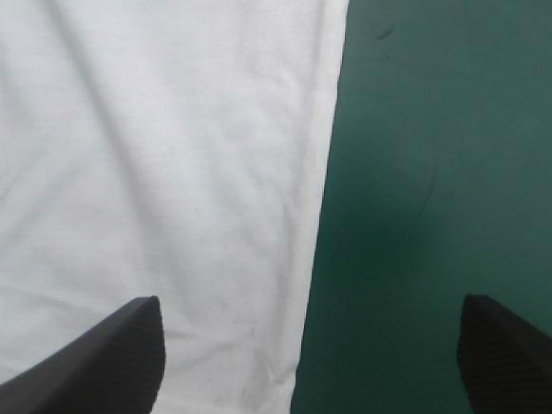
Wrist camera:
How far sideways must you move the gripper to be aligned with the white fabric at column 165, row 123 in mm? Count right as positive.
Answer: -63
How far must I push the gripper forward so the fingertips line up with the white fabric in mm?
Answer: 106
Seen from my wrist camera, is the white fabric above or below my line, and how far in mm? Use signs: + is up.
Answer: 33
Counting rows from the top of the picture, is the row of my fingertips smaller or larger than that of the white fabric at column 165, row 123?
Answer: larger
